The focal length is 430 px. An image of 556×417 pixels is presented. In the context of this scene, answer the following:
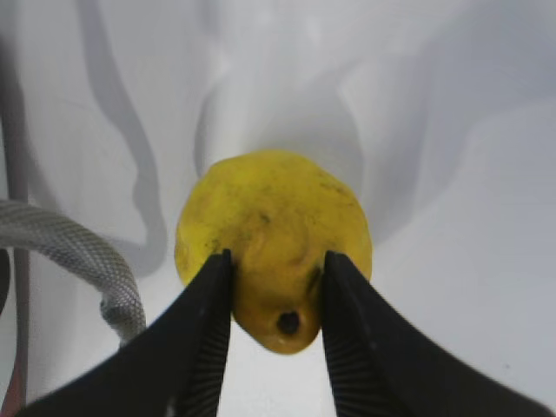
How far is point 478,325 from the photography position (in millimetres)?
196

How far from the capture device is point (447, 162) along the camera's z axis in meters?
0.182

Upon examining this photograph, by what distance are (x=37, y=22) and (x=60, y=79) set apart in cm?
2.5

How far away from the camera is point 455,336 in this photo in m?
0.199

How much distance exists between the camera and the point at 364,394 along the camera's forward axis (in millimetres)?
72

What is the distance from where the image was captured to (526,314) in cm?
19.2

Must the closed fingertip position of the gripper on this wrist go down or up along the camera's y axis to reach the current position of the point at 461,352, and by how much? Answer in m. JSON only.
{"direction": "down", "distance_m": 0.049}

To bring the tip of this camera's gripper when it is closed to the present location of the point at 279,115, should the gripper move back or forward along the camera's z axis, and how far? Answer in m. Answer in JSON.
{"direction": "forward", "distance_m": 0.067}

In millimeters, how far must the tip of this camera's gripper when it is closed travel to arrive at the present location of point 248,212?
22

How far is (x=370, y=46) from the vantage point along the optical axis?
0.175 metres

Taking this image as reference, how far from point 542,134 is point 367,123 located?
7.0cm

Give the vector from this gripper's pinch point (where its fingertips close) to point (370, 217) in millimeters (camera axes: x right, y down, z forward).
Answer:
(42, -14, 71)

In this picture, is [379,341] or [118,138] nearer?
[379,341]

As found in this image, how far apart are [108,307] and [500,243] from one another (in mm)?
162

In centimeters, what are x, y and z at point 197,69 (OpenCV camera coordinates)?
(-3.6, -5.4, 18.5)

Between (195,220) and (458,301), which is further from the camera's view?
(458,301)

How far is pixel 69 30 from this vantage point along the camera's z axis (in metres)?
0.186

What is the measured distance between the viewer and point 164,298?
0.689ft

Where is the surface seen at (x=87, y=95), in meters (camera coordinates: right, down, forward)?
(-0.088, -0.044, 0.196)

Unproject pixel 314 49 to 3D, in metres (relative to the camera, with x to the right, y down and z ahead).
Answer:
(0.015, -0.060, 0.178)

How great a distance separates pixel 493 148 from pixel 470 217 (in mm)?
31

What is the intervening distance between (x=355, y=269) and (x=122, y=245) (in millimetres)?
141

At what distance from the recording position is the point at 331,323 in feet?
0.341

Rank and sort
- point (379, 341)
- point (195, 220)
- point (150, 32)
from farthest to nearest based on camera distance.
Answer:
1. point (150, 32)
2. point (195, 220)
3. point (379, 341)

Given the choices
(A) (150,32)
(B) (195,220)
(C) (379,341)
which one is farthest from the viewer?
(A) (150,32)
